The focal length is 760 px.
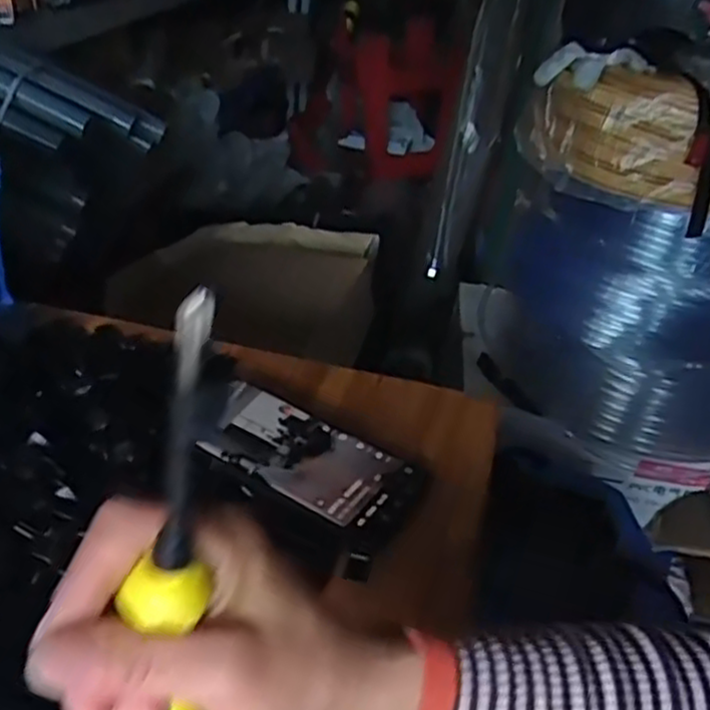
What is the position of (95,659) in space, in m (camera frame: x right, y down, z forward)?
(-0.075, 0.089, 0.221)

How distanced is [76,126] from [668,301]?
0.709m

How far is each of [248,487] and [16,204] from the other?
1.938 feet

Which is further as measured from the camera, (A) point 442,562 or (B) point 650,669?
(A) point 442,562

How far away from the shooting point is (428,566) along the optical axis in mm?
430

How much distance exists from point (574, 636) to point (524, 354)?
2.234 feet

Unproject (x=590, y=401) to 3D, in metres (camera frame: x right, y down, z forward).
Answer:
(0.289, 0.057, 0.933)

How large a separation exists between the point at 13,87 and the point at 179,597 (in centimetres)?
80.4

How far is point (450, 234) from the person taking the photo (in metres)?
1.275

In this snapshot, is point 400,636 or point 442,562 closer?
point 400,636

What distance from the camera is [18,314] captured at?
1.978ft

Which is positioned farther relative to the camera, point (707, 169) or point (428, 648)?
point (707, 169)

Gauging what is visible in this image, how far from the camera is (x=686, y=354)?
2.931 feet

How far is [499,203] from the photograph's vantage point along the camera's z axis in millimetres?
1194

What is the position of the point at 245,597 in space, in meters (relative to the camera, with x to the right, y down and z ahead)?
(-0.035, 0.078, 0.245)

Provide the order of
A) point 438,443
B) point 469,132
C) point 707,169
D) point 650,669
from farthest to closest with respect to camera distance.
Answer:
1. point 469,132
2. point 707,169
3. point 438,443
4. point 650,669

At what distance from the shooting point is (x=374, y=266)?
1324 mm

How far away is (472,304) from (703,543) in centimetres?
47.8

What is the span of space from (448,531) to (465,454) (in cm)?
7.9

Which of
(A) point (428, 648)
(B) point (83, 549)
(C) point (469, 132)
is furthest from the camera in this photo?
(C) point (469, 132)

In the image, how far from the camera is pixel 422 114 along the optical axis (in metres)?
2.614

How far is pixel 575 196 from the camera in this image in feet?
2.849

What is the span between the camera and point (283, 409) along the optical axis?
51.6cm
